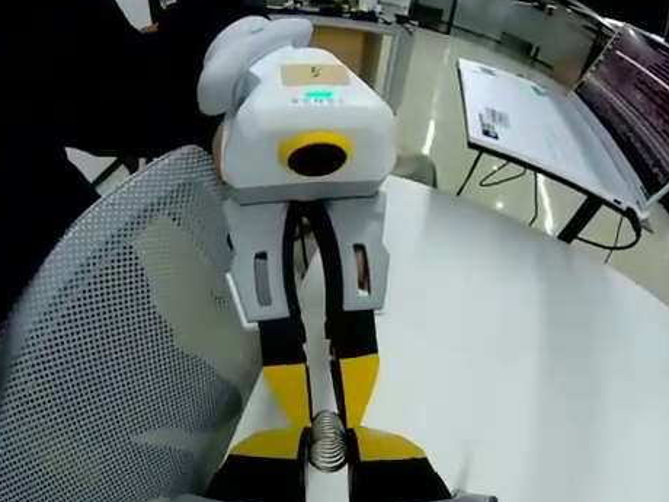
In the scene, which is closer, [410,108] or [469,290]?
[469,290]

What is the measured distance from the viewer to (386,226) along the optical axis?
372 millimetres

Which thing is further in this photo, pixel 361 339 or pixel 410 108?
pixel 410 108

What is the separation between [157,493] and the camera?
0.167 m

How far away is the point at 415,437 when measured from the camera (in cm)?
22.1

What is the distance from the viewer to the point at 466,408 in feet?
0.783

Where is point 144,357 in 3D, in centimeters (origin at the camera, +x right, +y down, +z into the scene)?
(-13.5, 7.1, 18.0)

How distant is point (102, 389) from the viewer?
0.484 ft

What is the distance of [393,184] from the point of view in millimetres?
426

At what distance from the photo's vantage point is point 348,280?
0.508ft

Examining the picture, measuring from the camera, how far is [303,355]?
14.3cm

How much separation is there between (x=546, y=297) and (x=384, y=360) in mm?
238

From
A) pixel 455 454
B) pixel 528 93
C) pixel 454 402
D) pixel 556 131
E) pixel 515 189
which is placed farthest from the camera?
pixel 515 189

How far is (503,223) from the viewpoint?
40.0 cm

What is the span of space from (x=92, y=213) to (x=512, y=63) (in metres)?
5.435

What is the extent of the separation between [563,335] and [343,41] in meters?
1.788

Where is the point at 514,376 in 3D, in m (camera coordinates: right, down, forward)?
(0.188, 0.121, 0.260)

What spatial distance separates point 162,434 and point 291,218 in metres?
0.200

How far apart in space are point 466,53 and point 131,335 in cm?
519.8

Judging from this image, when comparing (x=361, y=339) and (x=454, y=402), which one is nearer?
(x=361, y=339)

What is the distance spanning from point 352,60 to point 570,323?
176.4 cm

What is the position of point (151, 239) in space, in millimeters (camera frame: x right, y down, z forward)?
(-118, -11, 177)

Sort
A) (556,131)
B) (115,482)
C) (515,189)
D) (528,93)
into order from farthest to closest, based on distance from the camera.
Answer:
(515,189) > (528,93) > (556,131) > (115,482)
